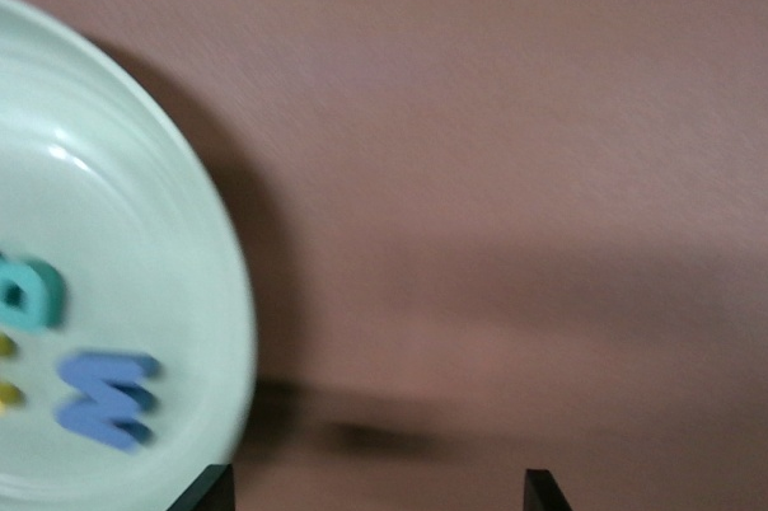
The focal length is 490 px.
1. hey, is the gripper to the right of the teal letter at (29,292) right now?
Yes.
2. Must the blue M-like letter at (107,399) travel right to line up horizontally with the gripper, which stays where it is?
Yes.
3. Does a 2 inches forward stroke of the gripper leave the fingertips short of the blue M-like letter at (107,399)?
No.
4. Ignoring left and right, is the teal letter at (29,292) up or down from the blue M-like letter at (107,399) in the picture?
up
